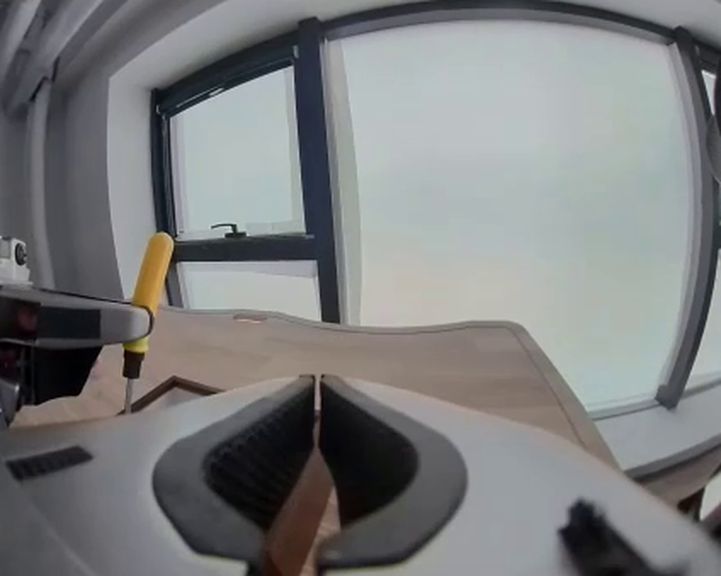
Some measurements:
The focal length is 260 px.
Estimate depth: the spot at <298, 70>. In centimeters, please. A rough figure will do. It's 73 cm away.
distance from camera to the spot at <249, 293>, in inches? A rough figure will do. 45 in from the camera.
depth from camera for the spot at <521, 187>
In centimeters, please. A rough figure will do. Looks like 82 cm.
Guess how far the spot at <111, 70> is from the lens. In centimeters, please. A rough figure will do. I'd say 59 cm.
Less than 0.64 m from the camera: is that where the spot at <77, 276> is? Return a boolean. false
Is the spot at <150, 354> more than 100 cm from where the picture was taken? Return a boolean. false
